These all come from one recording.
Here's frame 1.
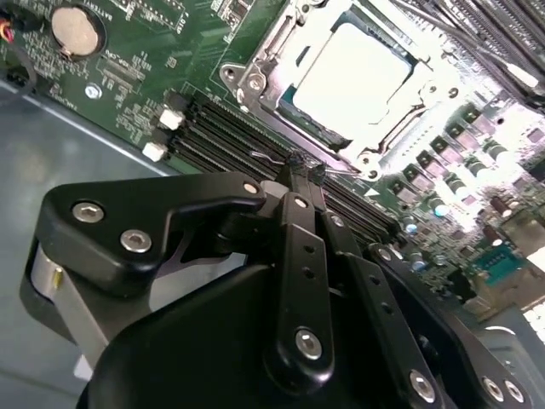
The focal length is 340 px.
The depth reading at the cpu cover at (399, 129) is 170 mm.
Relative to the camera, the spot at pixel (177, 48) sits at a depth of 157 mm.
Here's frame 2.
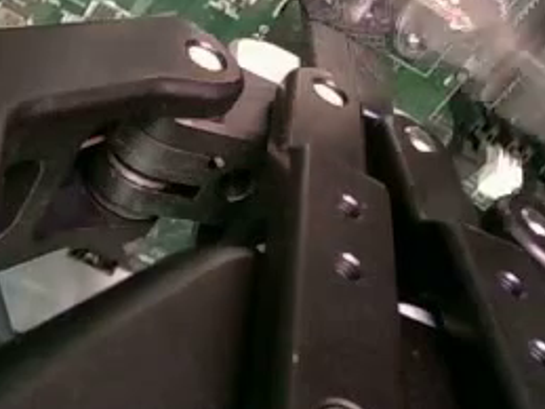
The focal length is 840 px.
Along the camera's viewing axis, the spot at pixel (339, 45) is 151 mm out.
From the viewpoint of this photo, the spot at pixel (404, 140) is 126 mm away.
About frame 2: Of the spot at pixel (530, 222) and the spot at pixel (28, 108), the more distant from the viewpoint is the spot at pixel (530, 222).
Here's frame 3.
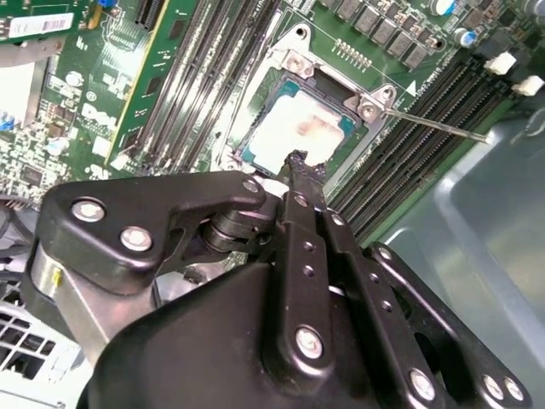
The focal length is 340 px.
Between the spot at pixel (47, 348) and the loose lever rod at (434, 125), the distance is 278 mm.
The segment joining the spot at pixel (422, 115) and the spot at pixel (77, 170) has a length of 212 mm.
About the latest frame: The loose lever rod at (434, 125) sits 141 mm from the camera.
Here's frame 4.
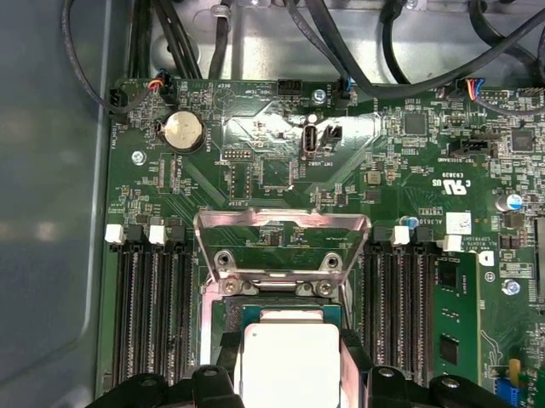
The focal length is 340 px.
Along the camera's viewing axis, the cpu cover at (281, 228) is 175 mm out.
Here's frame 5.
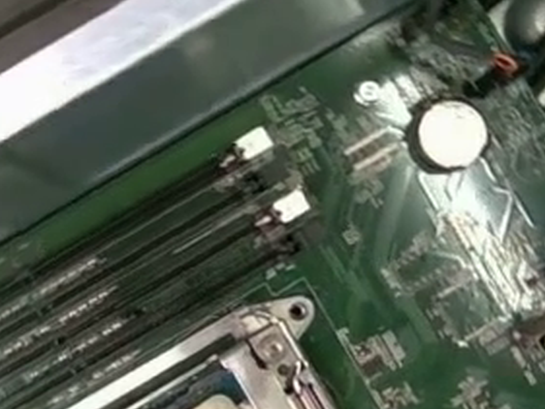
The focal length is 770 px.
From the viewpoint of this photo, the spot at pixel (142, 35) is 84 mm away.
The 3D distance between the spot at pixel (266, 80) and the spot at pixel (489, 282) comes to 91 mm.
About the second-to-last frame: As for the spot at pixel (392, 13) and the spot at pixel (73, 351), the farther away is the spot at pixel (392, 13).
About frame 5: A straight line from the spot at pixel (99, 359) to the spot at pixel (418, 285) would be 99 mm long.
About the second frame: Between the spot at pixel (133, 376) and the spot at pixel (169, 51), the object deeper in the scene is the spot at pixel (169, 51).
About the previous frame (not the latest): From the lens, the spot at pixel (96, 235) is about 168 mm away.
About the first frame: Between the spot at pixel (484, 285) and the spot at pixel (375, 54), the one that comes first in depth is the spot at pixel (375, 54).
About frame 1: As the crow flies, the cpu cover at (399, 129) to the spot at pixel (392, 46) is 40 mm.
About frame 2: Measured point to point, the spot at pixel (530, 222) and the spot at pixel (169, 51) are 56 mm apart.
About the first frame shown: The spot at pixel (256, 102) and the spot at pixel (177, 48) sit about 44 mm from each other.
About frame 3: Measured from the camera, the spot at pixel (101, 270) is 66 mm away.
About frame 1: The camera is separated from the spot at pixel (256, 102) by 167 mm.
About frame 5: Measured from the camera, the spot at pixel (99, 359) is 225 mm away.
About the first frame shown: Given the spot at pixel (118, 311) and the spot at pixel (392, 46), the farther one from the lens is the spot at pixel (392, 46).
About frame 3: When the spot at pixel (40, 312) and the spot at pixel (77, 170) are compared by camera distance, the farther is the spot at pixel (77, 170).
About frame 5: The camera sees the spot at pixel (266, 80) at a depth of 230 mm.
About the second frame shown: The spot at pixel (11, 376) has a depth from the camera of 65 mm.
